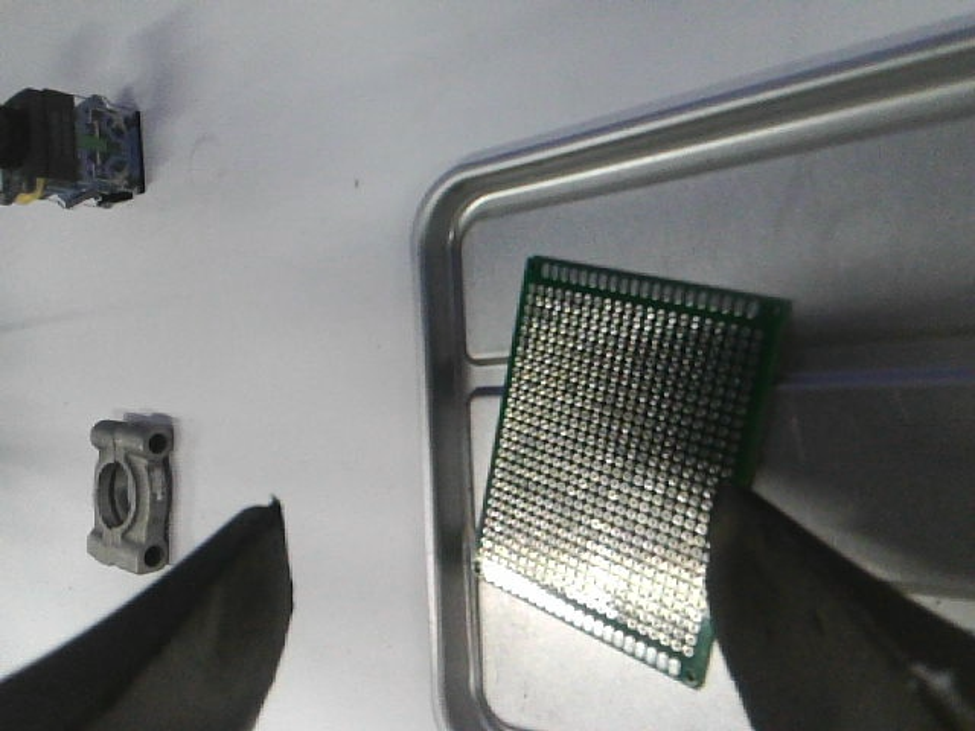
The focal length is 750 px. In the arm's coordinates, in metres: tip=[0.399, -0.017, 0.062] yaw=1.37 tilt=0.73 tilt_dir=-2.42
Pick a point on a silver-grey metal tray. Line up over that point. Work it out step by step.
Silver-grey metal tray: pixel (817, 189)
Where the gripper would land: (645, 508)
Offset right in the picture ≈ 0.035 m
Offset up in the picture ≈ 0.061 m
Picture right, in the arm's axes = (cos(yaw), sin(yaw)) = (cos(1.37), sin(1.37)) = (0.199, 0.980)
Picture up, in the arm's axes = (-sin(yaw), cos(yaw)) = (-0.980, 0.199)
Move = offset right × picture right + offset up × picture up = 0.035 × (0.199, 0.980) + 0.061 × (-0.980, 0.199) = (-0.053, 0.046) m
New position = tip + move = (0.399, -0.017) + (-0.053, 0.046) = (0.346, 0.029) m
Length of the move = √((-0.053)² + 0.046²) = 0.070 m
Already lined up (within 0.02 m)? 0.070 ≥ 0.02, so no
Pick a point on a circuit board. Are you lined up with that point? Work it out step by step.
Circuit board: pixel (642, 376)
Where the gripper would land: (645, 508)
Offset right in the picture ≈ 0.000 m
Offset up in the picture ≈ 0.028 m
Picture right, in the arm's axes = (cos(yaw), sin(yaw)) = (cos(1.37), sin(1.37)) = (0.199, 0.980)
Picture up, in the arm's axes = (-sin(yaw), cos(yaw)) = (-0.980, 0.199)
Move = offset right × picture right + offset up × picture up = 0.000 × (0.199, 0.980) + 0.028 × (-0.980, 0.199) = (-0.027, 0.006) m
New position = tip + move = (0.399, -0.017) + (-0.027, 0.006) = (0.372, -0.011) m
Length of the move = √((-0.027)² + 0.006²) = 0.028 m
Lined up (within 0.02 m)? 0.028 ≥ 0.02, so no
